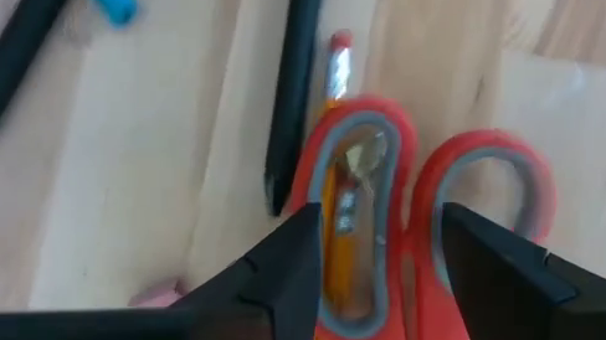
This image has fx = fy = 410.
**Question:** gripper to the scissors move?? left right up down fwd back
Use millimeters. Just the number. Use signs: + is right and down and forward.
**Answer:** [-5, 37, -4]

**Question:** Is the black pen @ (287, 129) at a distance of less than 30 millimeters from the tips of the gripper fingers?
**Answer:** No.

